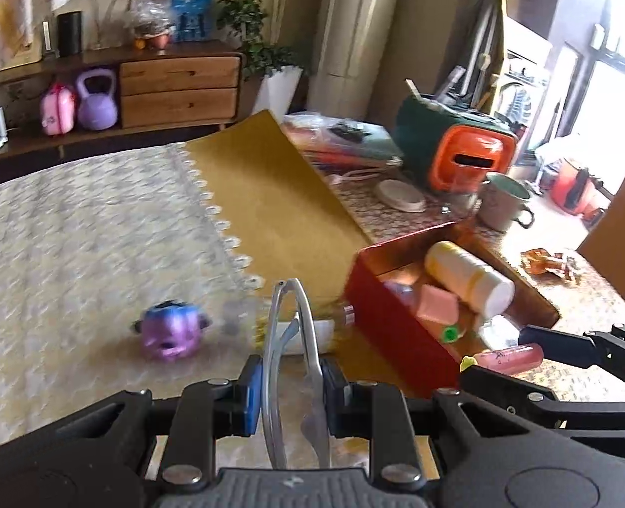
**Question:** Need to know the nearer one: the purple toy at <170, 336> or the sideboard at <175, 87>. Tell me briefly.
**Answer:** The purple toy is nearer.

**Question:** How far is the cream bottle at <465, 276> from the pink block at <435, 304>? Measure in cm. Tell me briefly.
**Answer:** Estimated: 4.5 cm.

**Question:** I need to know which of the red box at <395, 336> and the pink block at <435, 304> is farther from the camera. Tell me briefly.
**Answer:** The pink block, it's more distant.

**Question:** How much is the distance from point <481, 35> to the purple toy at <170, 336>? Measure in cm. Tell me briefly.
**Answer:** It's about 157.1 cm.

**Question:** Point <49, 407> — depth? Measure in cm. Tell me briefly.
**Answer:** The camera is 22.7 cm from point <49, 407>.

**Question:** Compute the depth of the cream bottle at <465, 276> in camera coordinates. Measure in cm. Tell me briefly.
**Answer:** Close to 36.8 cm.

